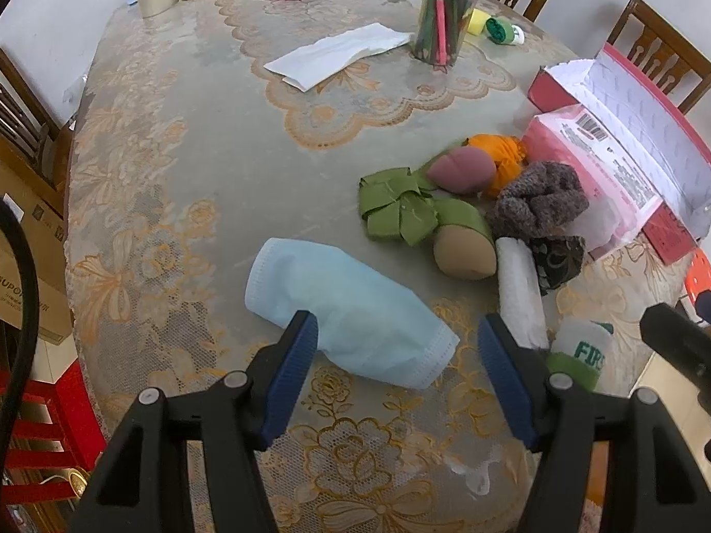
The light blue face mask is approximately 6 cm in width.
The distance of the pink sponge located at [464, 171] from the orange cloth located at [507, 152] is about 6 cm.
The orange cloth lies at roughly 26 cm from the camera.
